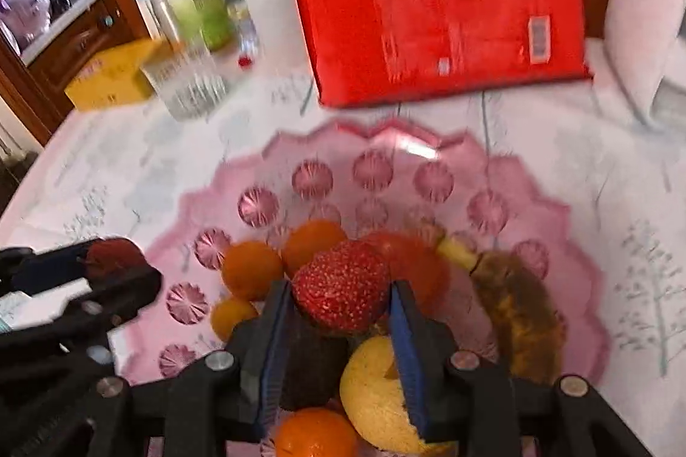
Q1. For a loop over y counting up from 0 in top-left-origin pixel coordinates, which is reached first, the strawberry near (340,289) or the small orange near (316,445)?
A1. the strawberry

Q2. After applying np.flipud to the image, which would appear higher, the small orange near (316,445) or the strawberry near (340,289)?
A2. the small orange

